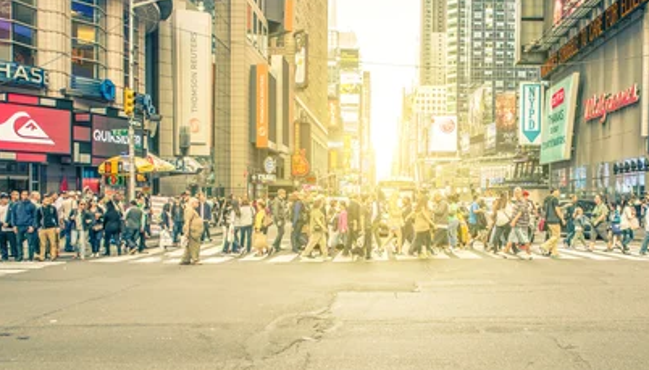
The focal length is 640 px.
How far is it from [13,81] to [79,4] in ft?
22.7

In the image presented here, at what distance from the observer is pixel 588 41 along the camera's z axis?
167 ft

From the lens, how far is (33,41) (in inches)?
1246

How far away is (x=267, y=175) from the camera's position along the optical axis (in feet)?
212

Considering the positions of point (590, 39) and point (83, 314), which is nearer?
point (83, 314)

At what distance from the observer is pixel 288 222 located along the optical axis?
4805 centimetres

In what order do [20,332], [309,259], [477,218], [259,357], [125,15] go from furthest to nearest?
[125,15] > [477,218] > [309,259] > [20,332] > [259,357]

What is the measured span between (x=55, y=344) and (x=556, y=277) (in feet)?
31.7

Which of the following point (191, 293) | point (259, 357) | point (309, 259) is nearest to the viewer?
point (259, 357)

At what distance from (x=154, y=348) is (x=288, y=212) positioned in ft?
116

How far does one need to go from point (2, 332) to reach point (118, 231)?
1177 cm

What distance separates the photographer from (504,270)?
14571 mm

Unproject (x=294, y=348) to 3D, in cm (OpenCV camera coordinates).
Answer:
(-33, 187, 745)

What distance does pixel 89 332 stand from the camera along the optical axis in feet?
28.6

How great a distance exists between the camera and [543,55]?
225 feet

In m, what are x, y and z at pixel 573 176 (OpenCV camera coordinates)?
(23.31, -0.74, 57.70)

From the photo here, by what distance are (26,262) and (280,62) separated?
5814 cm

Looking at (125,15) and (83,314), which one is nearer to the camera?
(83,314)

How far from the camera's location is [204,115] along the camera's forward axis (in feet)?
149

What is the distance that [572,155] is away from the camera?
58.4 metres

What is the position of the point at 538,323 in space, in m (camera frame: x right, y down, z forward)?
(2.88, 1.87, 8.40)

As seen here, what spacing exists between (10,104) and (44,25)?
15.1ft

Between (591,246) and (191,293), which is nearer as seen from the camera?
(191,293)
